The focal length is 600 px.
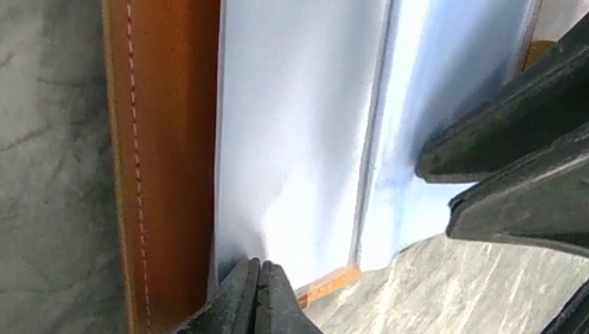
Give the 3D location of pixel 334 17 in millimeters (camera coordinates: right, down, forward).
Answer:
(9, -34, 138)

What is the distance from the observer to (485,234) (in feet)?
0.54

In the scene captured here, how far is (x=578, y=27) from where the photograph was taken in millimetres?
172

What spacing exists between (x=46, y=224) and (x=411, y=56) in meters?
0.10

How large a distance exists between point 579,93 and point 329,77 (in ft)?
0.26

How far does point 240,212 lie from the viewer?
13.9 cm

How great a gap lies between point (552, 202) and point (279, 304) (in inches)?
3.40

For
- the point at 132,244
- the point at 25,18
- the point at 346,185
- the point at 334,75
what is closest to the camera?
the point at 25,18

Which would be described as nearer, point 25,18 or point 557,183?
point 25,18

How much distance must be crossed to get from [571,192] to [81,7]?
12.5cm

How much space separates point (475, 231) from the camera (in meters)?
0.16

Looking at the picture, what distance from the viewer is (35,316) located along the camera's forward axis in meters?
0.12

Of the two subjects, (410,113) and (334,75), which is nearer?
(334,75)

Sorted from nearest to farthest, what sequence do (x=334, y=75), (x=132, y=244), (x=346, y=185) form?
(x=132, y=244)
(x=334, y=75)
(x=346, y=185)

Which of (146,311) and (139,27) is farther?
(146,311)

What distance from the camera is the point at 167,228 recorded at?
0.13 m

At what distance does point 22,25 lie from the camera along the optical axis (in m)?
0.10

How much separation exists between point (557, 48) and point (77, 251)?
13.9cm

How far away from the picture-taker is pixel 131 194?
0.378 ft

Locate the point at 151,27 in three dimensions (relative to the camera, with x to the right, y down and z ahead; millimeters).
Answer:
(-25, -25, 108)

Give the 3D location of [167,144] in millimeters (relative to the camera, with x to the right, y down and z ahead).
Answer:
(-25, -4, 120)

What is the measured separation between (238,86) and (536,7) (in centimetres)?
12.3

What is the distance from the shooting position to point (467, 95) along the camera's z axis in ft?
0.61
